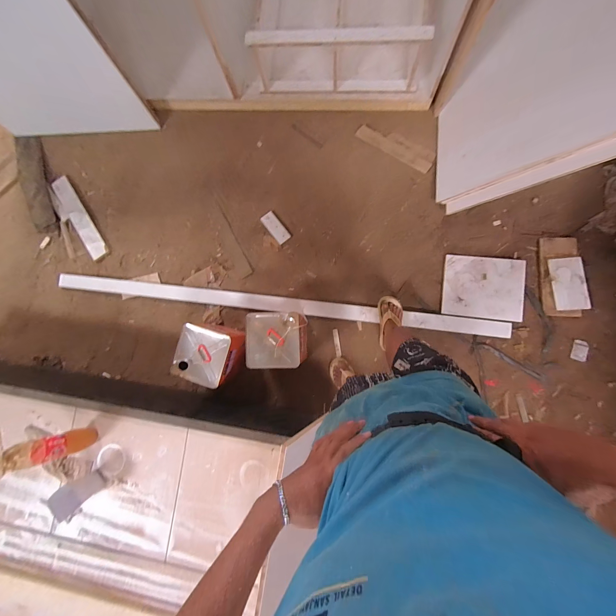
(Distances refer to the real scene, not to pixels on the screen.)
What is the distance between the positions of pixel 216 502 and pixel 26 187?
201.1cm

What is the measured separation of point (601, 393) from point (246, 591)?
1.684 m

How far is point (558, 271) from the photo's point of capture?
1.262 metres

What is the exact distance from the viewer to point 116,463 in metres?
1.054

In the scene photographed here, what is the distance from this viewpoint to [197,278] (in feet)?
4.777

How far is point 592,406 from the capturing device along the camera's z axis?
1.234 meters

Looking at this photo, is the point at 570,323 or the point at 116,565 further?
the point at 570,323

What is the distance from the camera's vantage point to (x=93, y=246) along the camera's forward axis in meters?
1.541

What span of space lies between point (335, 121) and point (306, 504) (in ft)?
5.412

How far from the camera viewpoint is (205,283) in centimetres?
144.7

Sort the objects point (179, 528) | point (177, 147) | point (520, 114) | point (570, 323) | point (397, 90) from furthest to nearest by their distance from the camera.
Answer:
1. point (177, 147)
2. point (397, 90)
3. point (570, 323)
4. point (520, 114)
5. point (179, 528)

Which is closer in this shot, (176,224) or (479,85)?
(479,85)

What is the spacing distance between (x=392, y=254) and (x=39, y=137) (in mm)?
2233

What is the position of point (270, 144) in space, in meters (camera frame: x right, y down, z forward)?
(-0.209, -0.922, 1.500)

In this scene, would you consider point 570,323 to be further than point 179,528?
Yes

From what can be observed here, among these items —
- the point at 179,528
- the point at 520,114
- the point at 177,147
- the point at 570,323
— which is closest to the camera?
the point at 179,528

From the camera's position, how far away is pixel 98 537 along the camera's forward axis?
3.430 ft

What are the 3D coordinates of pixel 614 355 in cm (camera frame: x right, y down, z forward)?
(139.0, 21.3, 120.8)

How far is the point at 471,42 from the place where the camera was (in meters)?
1.038

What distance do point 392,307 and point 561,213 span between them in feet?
3.270

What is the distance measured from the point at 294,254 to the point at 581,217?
4.710 feet

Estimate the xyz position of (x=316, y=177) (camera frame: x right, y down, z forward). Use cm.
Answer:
(4.5, -69.9, 143.1)

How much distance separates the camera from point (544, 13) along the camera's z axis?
970 millimetres
